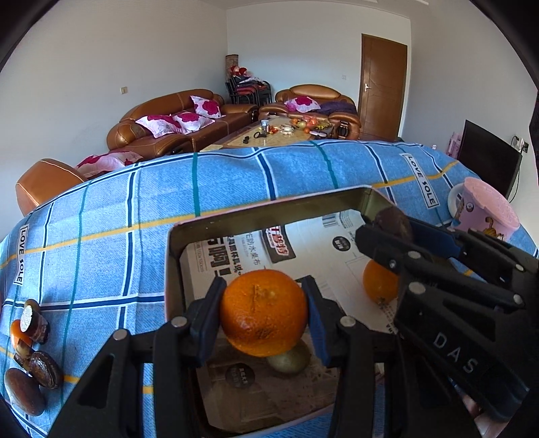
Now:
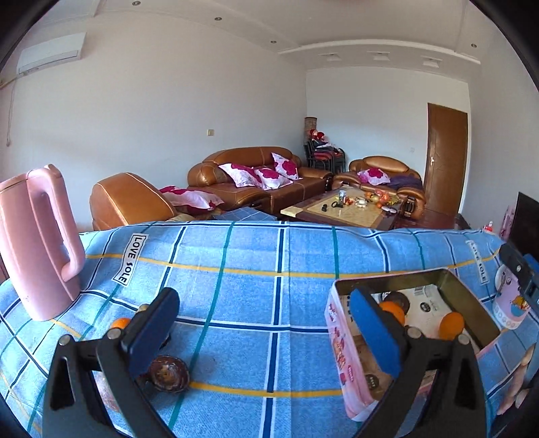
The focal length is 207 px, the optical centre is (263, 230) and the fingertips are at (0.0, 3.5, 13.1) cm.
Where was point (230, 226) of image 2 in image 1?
[86, 187]
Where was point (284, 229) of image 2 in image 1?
[135, 172]
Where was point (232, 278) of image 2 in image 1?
[88, 246]
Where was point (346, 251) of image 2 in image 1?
[209, 181]
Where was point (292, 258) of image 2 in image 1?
[142, 205]
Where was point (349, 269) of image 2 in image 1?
[215, 203]
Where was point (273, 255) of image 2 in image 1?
[122, 207]
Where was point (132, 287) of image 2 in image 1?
[25, 285]
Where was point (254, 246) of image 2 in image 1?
[105, 201]
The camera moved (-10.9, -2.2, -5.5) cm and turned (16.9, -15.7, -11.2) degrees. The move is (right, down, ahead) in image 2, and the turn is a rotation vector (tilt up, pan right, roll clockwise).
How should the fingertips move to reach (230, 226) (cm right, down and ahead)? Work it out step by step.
Same point in image 1: (86, 187)
Lens distortion: too large to triangulate
Depth ≈ 31.3 cm
Right of the camera ≈ -5.1 cm
Down from the camera ≈ -0.5 cm
Offset = (right, down, depth) - fingertips = (-5.1, -0.5, 31.3) - (0.0, 3.5, 13.1) = (-5.1, -4.0, 18.2) cm
If I closed now, would that point be between the fingertips? no
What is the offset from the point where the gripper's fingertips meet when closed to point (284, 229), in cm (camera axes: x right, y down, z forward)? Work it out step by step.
Same point in image 1: (135, 172)
Lens distortion: too large to triangulate
Depth ≈ 30.3 cm
Right of the camera = (x - centre x) · depth / focal length = (284 - 263) · 30.3 / 207 = 3.1 cm
Down from the camera = (y - centre y) · depth / focal length = (229 - 230) · 30.3 / 207 = -0.1 cm
Offset = (right, down, depth) - fingertips = (3.1, -0.1, 30.3) - (0.0, 3.5, 13.1) = (3.1, -3.6, 17.2) cm
If I closed now, would that point be between the fingertips? no
